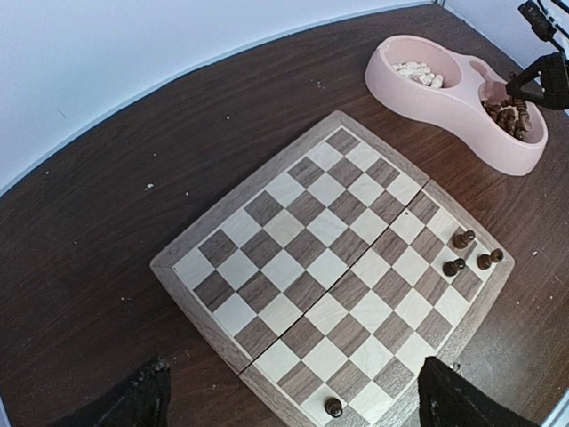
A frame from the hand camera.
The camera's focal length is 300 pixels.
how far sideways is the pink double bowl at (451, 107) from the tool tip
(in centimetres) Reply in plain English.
Laterally, the pink double bowl at (451, 107) lies away from the gripper tips by 21 centimetres to the right.
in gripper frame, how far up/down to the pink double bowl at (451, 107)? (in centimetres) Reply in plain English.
The up/down offset of the pink double bowl at (451, 107) from the tool axis, in the end effector's frame, is 9 centimetres up.
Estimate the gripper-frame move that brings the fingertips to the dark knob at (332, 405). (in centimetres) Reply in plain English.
Using the gripper's own axes, the move from the fingertips to the dark knob at (332, 405) is 3 centimetres to the right, 15 centimetres down and 8 centimetres forward.
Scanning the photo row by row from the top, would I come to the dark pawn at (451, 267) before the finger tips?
Yes.
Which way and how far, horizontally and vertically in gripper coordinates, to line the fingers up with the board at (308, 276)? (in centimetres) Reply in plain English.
To center the board at (308, 276) on the tool axis, the gripper moves 1 centimetre to the right and 7 centimetres down.
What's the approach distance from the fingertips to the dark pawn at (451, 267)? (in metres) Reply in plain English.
In the pointing direction, the distance still to close between the jaws and the dark pawn at (451, 267) is 0.16 metres.
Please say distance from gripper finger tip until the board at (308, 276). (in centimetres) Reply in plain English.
Distance from the claw tips to the board at (308, 276) is estimated at 18 centimetres.
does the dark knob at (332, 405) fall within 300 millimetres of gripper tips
Yes.
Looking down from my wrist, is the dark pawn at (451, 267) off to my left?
No.
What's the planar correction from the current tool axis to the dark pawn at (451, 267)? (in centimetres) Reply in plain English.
The sideways and vertical offset from the gripper's axis to the dark pawn at (451, 267) is 15 centimetres to the right and 6 centimetres down.
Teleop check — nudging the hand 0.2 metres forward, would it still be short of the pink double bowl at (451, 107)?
Yes.
